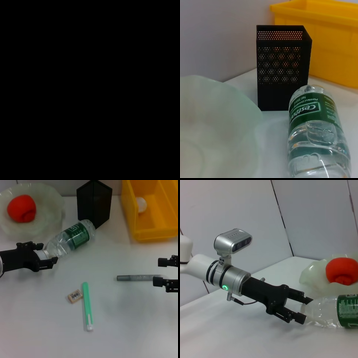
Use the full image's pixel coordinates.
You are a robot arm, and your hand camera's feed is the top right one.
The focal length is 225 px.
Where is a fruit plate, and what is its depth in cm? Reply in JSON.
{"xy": [208, 122], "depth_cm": 29.6}
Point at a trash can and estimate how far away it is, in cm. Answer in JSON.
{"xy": [338, 40], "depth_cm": 37.0}
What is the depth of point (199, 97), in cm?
29.4
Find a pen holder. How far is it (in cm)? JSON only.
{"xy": [282, 66], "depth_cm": 30.2}
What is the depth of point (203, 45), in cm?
35.2
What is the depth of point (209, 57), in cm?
36.8
